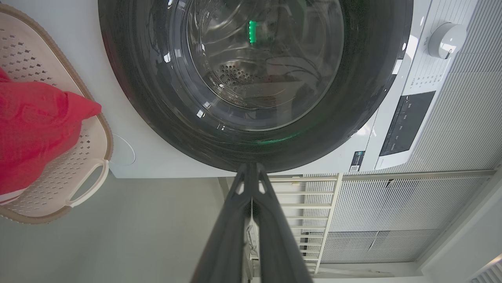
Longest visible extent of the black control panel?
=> ~14.4 centimeters.
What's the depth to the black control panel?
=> ~39.3 centimeters.
